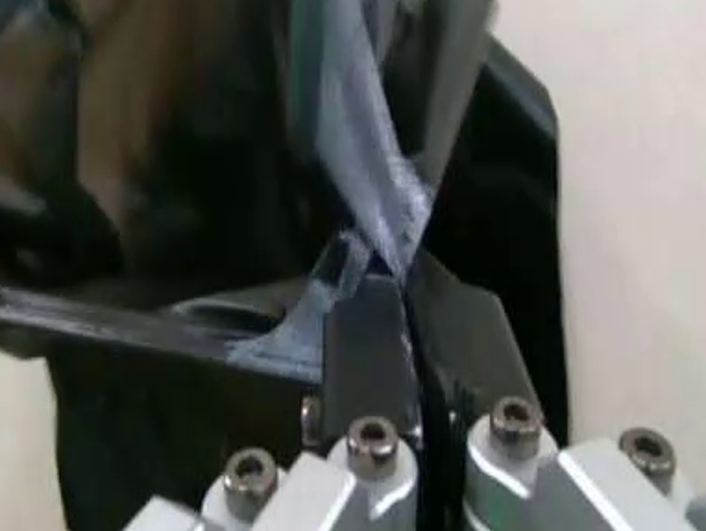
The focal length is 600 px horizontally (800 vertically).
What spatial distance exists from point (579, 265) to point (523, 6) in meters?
0.134

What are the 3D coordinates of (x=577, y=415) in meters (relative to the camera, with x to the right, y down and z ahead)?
(0.161, 0.080, 0.434)

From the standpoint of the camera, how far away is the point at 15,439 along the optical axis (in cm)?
55.2

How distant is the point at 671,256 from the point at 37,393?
20.58 inches

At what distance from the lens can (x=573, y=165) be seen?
1.305 ft

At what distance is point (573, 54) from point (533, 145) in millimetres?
71

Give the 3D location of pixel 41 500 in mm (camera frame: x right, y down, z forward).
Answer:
(-299, 169, 561)

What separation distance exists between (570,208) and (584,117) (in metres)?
0.045

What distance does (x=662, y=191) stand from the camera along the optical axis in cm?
38.9

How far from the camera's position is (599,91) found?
1.263ft

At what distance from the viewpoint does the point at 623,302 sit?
0.409m

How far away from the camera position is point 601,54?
380 millimetres

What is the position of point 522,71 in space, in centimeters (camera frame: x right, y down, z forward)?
(9.8, -8.5, 35.3)

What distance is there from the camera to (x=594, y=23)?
0.378 meters

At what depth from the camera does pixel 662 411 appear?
41.8cm

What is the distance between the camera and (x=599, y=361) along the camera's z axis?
422 mm
